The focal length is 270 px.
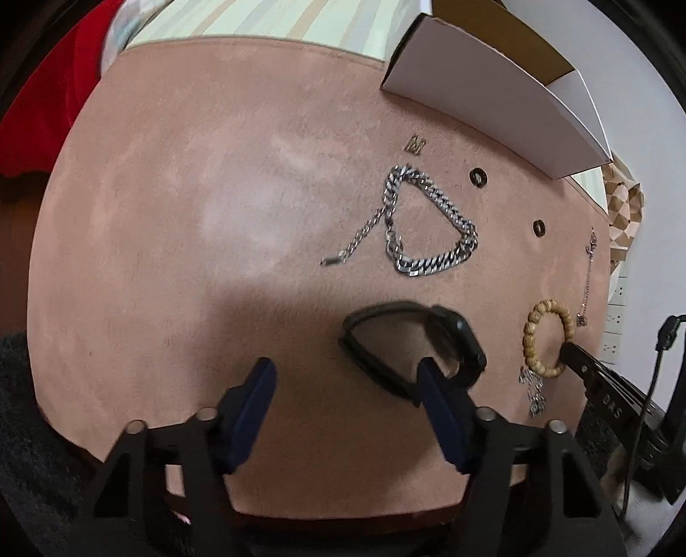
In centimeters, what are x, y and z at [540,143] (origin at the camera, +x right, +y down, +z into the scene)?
(13.6, -9.6, 12.7)

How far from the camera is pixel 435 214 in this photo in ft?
0.365

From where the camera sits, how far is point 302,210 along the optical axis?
0.099 m

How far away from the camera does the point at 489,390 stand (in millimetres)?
116

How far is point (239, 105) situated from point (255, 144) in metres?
0.025

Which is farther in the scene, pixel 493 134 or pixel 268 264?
pixel 493 134

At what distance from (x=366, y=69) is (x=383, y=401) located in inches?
6.46

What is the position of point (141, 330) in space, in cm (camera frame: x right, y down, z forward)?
(-8.2, 2.0, 8.3)

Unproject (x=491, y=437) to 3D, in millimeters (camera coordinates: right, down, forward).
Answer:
(40, 42, 54)

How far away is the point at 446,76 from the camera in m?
0.116

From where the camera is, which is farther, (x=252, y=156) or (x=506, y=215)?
(x=506, y=215)

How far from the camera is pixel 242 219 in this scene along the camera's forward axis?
9.4 cm

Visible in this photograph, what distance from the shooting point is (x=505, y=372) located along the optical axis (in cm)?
11.9

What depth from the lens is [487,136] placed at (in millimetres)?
122

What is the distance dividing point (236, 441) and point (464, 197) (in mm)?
135

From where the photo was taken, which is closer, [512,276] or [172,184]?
[172,184]

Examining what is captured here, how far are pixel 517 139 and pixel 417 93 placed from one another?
7.3 centimetres

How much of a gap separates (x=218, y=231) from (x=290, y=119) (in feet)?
0.188

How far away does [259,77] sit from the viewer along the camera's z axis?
96 mm

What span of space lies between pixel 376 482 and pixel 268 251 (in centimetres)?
12.0

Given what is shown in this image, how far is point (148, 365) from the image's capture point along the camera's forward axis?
0.271 ft
